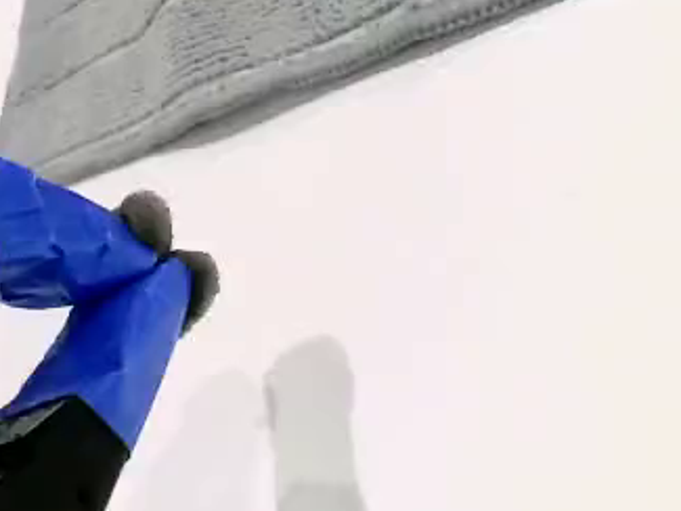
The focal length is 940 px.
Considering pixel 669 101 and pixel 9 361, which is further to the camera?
pixel 9 361

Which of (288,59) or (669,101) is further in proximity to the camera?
(288,59)

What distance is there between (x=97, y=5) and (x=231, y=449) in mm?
131

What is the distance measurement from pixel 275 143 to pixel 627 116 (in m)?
0.069

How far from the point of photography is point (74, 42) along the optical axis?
24.5cm

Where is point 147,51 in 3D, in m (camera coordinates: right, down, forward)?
(-0.045, -0.047, 0.213)

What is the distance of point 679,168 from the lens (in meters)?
0.123

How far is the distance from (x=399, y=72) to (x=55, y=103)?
0.123 metres

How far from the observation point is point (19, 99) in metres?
0.267

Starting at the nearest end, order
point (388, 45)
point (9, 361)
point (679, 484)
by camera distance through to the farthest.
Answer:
point (679, 484) < point (388, 45) < point (9, 361)

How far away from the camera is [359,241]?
15.7cm

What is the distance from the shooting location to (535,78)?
140 millimetres

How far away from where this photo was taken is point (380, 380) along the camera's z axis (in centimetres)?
14.8

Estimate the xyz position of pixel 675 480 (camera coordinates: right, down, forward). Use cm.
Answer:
(3.8, 2.6, 11.6)

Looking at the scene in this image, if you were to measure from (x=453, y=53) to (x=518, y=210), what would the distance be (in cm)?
3.0

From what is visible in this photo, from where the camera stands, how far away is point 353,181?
0.526ft

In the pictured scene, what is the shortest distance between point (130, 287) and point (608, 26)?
0.075m

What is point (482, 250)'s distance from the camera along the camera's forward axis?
0.459ft

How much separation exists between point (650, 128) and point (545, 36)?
0.023m

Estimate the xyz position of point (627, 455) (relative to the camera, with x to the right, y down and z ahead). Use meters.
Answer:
(0.034, 0.024, 0.120)

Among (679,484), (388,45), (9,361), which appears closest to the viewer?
(679,484)

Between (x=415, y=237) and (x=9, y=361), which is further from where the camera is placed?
(x=9, y=361)

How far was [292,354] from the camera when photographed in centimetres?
16.2
